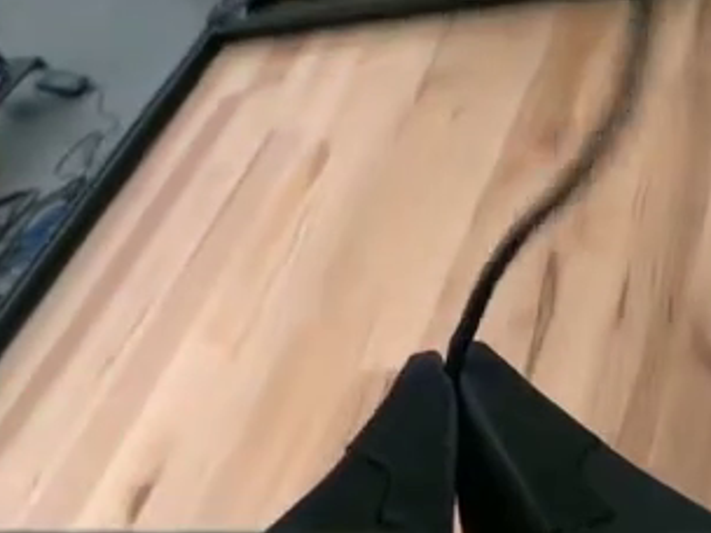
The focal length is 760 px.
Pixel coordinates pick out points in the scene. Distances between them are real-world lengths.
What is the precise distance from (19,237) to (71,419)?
195.0 centimetres

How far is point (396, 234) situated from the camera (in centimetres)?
48.4

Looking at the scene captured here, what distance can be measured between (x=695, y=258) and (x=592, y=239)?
0.056 m

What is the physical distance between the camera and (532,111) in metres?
0.498

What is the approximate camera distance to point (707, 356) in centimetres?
34.4

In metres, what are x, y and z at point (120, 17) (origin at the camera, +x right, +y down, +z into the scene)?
(-0.927, -0.986, 3.001)

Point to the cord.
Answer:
(557, 204)

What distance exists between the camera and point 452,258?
1.479ft

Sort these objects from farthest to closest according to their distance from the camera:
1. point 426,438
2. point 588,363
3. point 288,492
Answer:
point 288,492 > point 588,363 > point 426,438

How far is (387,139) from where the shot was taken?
0.549m

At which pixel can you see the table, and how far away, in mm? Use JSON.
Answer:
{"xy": [319, 183], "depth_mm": 552}

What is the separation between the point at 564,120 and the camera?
1.573 feet

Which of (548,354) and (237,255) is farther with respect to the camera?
(237,255)

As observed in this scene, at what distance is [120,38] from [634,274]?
282.2cm

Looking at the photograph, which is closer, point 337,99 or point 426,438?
point 426,438

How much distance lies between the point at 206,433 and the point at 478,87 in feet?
0.984

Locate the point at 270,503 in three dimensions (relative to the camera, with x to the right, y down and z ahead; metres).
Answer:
(-0.045, 0.126, 0.404)

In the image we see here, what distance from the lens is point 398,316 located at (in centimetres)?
44.2

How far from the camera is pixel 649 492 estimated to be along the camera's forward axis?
65mm
